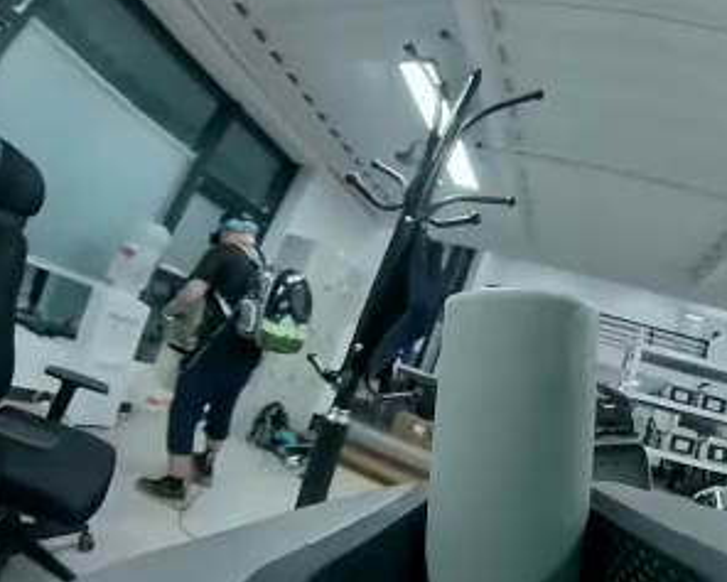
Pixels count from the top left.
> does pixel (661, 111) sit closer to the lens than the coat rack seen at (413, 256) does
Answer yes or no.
No
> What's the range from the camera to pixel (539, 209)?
~3.21 m
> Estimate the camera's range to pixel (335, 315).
~3.89 m
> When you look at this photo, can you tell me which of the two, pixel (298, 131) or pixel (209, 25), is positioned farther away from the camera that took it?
Pixel (298, 131)
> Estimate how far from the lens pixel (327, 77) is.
~2.85 m
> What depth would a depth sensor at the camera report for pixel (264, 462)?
~2.88 m
